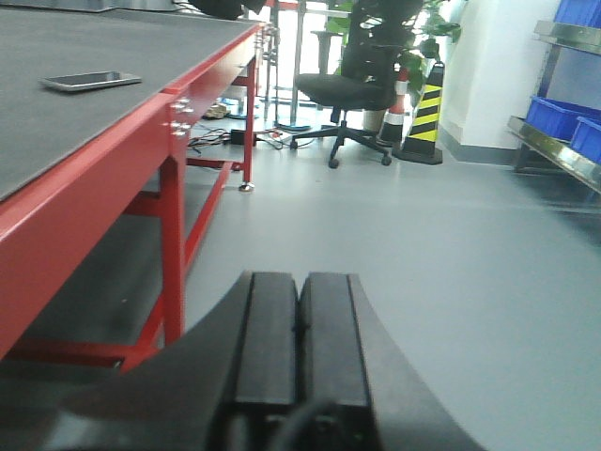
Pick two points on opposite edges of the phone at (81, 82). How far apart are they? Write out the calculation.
Physical size ≈ 15.5 cm
Opposite edges: (43, 87), (138, 76)
Size in pixels = √((138 - 43)² + (87 - 76)²) = 96 px
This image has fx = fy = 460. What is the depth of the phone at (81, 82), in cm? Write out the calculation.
Depth = focal length · physical size / size in pixels = 460 · 15.5 / 96 = 74.3 cm
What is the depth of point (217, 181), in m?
2.100
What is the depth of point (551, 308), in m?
1.649
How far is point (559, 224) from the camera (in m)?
2.279
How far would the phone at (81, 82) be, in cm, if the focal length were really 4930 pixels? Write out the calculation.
Depth = focal length · physical size / size in pixels = 4930 · 15.5 / 96 = 796.0 cm
